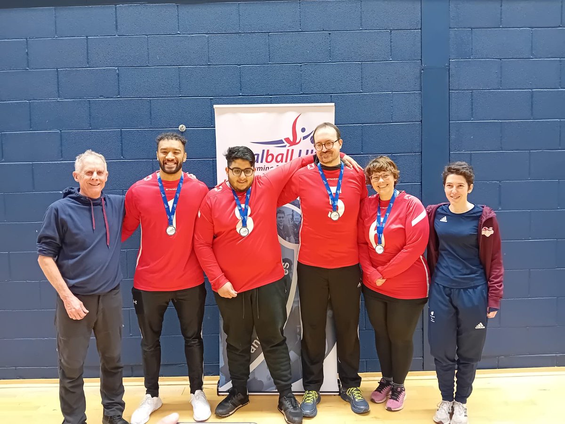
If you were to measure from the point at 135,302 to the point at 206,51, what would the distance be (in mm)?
1910

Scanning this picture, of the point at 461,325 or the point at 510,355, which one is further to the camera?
the point at 510,355

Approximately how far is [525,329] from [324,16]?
9.68ft

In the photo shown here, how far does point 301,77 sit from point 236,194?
1148 millimetres

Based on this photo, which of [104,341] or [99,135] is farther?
[99,135]

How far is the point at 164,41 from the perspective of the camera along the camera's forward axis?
9.63ft

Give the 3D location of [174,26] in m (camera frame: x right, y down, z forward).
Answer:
(-0.83, -1.42, 2.93)

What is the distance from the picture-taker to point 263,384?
2.81m

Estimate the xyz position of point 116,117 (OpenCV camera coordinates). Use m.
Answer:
(-1.29, -0.73, 2.97)

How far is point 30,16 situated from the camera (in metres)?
2.94

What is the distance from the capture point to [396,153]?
2994mm

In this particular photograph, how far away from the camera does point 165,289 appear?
2.45m

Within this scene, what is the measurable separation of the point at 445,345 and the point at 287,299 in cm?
108

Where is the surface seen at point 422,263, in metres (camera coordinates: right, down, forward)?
(0.90, 0.33, 2.46)

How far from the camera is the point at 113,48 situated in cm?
294

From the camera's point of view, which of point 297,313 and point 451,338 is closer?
point 451,338

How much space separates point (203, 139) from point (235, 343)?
1.53 m

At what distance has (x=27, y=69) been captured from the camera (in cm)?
295

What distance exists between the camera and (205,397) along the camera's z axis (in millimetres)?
2672

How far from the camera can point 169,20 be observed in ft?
9.61

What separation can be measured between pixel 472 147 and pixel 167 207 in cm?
235
